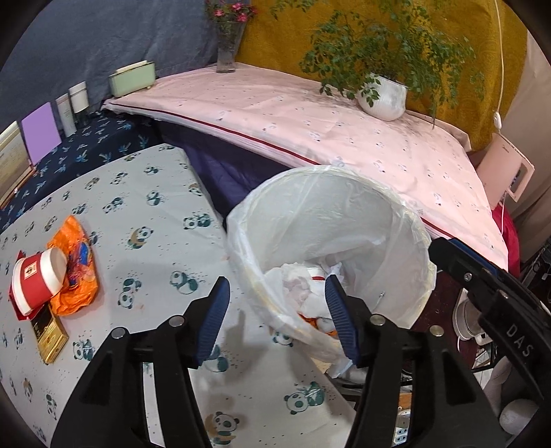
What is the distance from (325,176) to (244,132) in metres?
0.170

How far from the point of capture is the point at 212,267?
8.31 inches

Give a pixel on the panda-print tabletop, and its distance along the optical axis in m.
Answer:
[145, 214], 0.248 m

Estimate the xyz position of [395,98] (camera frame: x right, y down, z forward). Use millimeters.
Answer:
(347, -367, 467)

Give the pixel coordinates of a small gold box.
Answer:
[50,339]

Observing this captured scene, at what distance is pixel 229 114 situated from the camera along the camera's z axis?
375 millimetres

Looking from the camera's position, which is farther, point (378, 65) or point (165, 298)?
point (378, 65)

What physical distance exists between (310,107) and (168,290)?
524 mm

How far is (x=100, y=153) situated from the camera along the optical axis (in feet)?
1.526

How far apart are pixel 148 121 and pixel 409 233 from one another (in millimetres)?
805

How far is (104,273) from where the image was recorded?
7.21 inches

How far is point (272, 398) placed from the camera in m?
0.133

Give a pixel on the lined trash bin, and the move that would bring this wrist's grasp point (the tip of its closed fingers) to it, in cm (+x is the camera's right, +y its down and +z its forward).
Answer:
[396,220], offset (17.8, -3.9, 14.9)

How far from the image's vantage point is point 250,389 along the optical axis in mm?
137

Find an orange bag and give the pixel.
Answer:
(73, 272)

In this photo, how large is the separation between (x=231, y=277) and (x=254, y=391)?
0.372ft

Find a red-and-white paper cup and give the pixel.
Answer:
(37, 278)

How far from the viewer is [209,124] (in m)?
0.378

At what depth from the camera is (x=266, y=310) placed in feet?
0.588

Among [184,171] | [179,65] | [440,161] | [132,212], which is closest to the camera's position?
[132,212]

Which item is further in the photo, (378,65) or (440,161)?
(378,65)

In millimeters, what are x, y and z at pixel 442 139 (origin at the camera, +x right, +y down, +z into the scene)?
(615, -313, 559)
